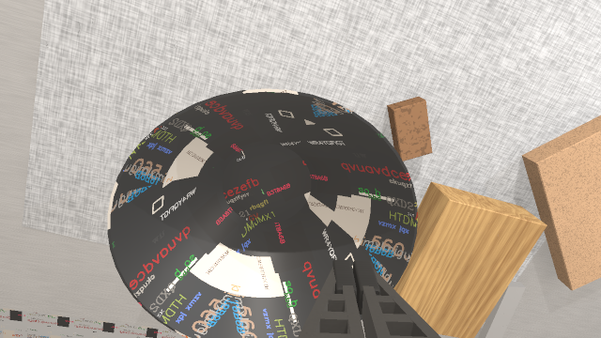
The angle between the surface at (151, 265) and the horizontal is 58°.
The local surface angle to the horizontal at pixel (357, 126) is 61°.
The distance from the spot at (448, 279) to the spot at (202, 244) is 9.6 in.
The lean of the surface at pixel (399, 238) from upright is 28°.
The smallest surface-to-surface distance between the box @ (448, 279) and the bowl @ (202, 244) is 2.7 in.
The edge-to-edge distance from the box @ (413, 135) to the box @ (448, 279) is 1.5 in.
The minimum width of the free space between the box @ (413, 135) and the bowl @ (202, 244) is 2.2 in.
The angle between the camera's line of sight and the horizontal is 66°.
